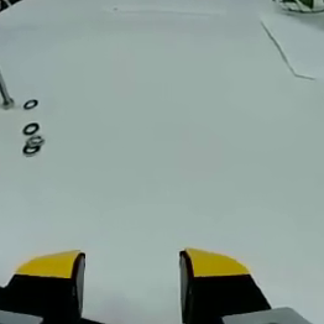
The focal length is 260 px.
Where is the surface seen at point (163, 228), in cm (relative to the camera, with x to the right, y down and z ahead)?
(0.2, 4.7, 18.3)

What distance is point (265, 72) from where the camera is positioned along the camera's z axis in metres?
0.330

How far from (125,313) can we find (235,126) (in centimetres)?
19.5

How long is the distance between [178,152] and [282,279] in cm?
13.8

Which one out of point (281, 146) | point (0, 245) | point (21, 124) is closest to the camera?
point (0, 245)

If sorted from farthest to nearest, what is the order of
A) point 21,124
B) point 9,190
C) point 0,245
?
point 21,124
point 9,190
point 0,245

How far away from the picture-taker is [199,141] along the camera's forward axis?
0.241 meters

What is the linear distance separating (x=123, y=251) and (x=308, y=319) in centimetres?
14.1

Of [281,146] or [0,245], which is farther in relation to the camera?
[281,146]

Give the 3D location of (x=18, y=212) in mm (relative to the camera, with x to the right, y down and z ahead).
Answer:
(-114, 43, 186)

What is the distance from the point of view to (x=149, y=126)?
25.4 cm

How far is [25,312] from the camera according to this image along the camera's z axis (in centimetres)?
6.2

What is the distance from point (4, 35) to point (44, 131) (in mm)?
438

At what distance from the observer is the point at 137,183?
209 mm

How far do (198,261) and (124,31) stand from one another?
0.440 m

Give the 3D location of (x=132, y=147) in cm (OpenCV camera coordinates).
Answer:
(-2.6, -1.3, 23.5)

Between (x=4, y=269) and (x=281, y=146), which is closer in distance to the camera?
(x=4, y=269)

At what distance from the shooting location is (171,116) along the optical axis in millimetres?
264

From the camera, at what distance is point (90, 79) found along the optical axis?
318 millimetres

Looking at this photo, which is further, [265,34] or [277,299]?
[265,34]

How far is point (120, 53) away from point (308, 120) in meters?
0.280

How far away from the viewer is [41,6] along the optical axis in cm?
64.5

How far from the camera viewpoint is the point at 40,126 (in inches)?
10.12
